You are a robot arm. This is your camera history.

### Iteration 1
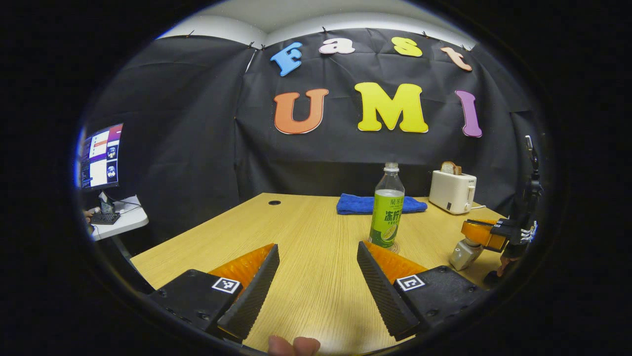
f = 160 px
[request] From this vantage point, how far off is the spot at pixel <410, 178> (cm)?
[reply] 60.1 cm.

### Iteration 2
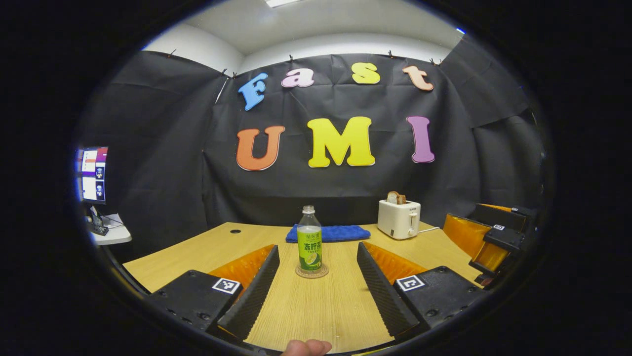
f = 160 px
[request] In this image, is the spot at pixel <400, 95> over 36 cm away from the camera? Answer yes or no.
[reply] Yes.
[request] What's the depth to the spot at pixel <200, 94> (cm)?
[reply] 72.4 cm.
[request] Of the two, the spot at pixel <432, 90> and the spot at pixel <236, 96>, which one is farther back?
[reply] The spot at pixel <236, 96>.
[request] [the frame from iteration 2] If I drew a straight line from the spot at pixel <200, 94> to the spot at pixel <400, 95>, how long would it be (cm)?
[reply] 132.6 cm.
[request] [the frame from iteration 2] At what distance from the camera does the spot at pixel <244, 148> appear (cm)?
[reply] 82.2 cm.
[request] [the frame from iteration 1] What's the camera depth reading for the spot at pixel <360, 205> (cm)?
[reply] 53.5 cm.
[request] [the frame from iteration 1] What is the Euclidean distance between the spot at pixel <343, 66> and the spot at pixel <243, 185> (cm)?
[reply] 91.9 cm.
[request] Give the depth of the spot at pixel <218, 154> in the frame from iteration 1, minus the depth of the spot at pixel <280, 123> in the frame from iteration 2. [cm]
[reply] -13.4 cm.
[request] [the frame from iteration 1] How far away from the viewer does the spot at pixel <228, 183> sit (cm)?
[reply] 74.8 cm.
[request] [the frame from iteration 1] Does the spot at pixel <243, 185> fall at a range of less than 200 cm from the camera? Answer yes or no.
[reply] Yes.
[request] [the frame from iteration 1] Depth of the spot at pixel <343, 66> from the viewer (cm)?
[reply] 61.7 cm.
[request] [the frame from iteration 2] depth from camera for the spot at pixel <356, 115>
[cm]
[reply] 74.9 cm.
